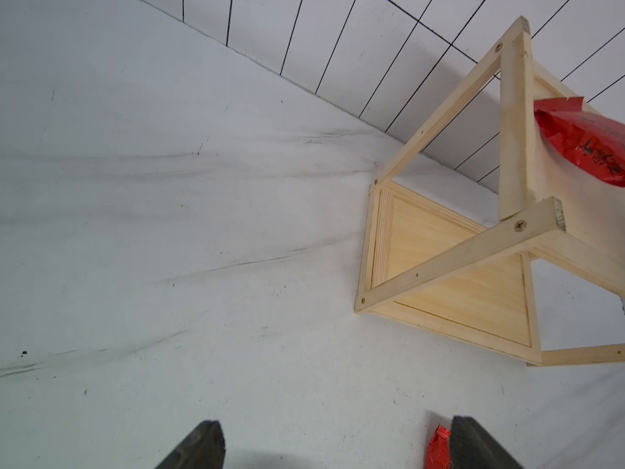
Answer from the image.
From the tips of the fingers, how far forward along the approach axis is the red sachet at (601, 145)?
0.15 meters
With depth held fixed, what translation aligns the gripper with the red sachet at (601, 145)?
right by 0.18 meters; up by 0.07 meters
